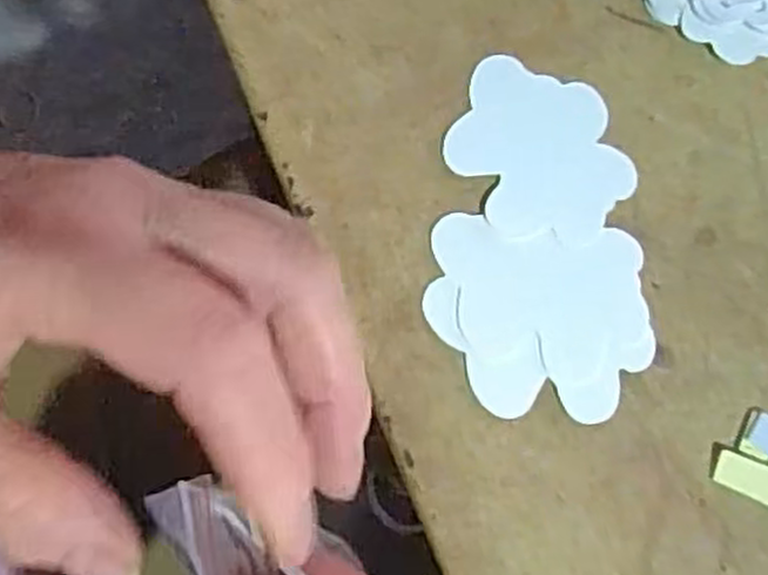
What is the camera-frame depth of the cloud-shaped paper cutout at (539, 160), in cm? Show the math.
Edge pixels: (442, 157), (630, 159)
True size parallel to the image plane ≈ 5.8 cm
Apparent size = √((630 − 442)² + (159 − 157)²) = 188 px
Focal length ≈ 870 px
Depth = focal length × true size ÷ apparent size = 870 × 5.8 ÷ 188 = 26.8 cm
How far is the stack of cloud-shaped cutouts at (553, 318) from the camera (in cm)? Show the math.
Edge pixels: (425, 318), (650, 318)
True size parallel to the image plane ≈ 6.5 cm
Apparent size = 650 − 425 = 225 px
Depth = focal length × true size ÷ apparent size = 870 × 6.5 ÷ 225 = 25.1 cm
